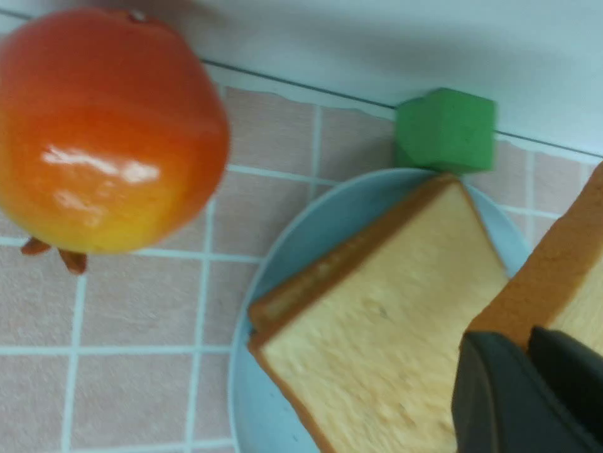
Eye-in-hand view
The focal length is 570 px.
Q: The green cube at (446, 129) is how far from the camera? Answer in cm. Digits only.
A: 26.5
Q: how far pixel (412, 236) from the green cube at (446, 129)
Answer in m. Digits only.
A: 0.060
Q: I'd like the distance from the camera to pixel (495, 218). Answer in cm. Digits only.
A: 30.9
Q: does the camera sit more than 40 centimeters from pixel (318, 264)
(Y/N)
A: N
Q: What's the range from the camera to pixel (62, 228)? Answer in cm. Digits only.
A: 16.8
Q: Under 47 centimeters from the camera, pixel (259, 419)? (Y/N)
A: Y
